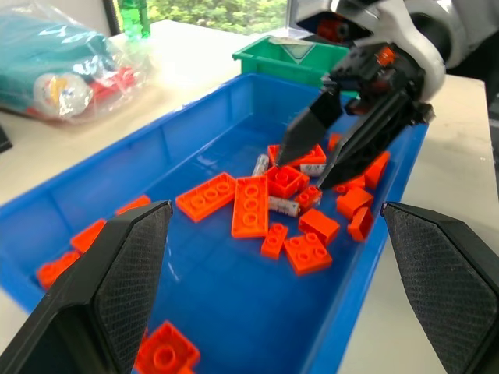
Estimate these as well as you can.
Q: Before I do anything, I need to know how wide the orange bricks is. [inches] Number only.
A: 1.1
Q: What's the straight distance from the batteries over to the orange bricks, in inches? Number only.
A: 1.2
